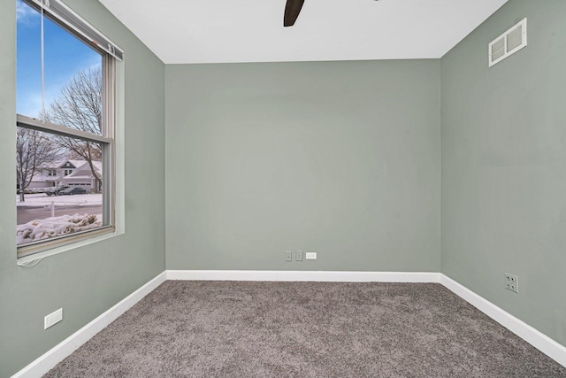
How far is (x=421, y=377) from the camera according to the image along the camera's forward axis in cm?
158

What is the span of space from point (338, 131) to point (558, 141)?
73.1 inches

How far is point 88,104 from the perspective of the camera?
2139 mm

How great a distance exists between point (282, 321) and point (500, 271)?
1916 mm

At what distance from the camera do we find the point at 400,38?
2641mm

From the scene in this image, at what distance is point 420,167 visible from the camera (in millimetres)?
3090

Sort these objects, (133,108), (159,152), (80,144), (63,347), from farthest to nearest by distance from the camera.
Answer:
1. (159,152)
2. (133,108)
3. (80,144)
4. (63,347)

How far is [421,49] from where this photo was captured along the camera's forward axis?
286 cm

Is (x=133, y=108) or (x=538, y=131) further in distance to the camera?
(x=133, y=108)

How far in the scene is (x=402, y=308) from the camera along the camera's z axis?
245cm

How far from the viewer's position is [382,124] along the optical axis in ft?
10.2

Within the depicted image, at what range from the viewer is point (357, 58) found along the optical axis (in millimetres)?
3080

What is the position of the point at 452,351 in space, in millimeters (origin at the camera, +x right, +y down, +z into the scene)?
(1192, 1145, 1825)

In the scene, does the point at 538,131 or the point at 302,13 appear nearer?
the point at 538,131

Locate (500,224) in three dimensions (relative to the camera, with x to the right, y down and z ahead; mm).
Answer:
(1872, 305, 2236)

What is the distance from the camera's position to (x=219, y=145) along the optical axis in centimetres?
319

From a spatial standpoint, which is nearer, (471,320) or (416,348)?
(416,348)

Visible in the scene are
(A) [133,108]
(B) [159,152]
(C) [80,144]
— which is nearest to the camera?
(C) [80,144]

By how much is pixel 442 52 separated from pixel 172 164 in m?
3.42

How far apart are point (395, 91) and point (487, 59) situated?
0.90 m

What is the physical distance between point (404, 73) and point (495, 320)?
8.75 feet

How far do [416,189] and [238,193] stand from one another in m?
2.14

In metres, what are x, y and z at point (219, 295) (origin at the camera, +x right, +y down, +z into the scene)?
(-0.67, 1.12, 2.74)
